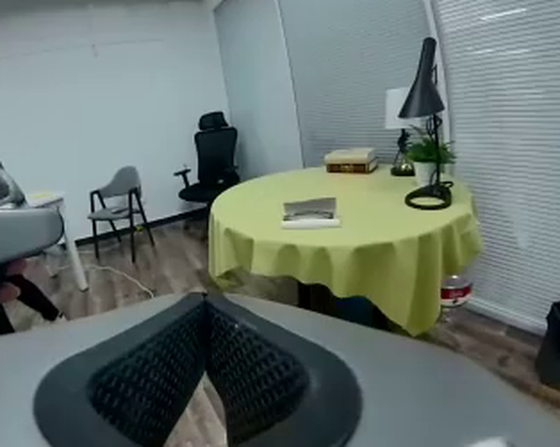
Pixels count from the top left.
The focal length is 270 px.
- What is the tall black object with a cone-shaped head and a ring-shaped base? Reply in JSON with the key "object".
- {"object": "desk lamp"}
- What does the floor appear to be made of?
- Wood or wood-look planks
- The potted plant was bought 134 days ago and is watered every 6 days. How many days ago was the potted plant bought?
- 134 days ago
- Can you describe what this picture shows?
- A room with a round table under a yellow-green cover holding lamps, a potted plant and books, with chairs by the wall behind it and a dark gripper in the foreground.
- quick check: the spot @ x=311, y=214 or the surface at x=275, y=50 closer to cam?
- The spot @ x=311, y=214, I think.
